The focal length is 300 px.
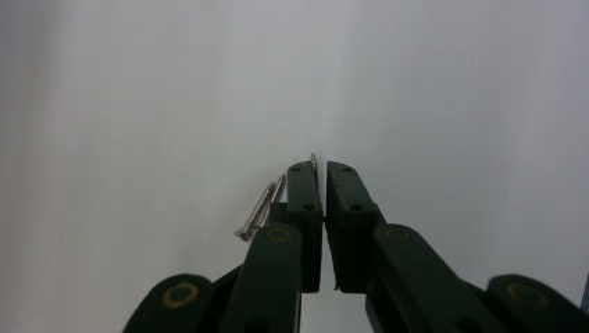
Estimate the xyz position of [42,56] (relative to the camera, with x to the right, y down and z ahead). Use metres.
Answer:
(-0.097, -0.043, 0.116)

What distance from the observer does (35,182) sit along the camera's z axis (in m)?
0.12

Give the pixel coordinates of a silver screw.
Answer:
(313, 160)

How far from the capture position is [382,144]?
4.61 inches

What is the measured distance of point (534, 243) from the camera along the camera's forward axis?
11.9 centimetres

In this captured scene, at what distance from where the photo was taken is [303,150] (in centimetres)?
11.8

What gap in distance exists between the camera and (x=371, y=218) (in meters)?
0.07

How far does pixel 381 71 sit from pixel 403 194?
49 millimetres

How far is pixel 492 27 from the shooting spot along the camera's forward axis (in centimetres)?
11.4

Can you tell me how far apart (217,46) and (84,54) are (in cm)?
5.2

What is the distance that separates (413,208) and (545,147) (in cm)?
5.6

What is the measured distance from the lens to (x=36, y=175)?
0.12m

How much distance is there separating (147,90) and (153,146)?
2.2 cm

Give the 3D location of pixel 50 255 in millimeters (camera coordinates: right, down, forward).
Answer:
(-99, 36, 121)

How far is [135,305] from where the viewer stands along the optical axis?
0.12m
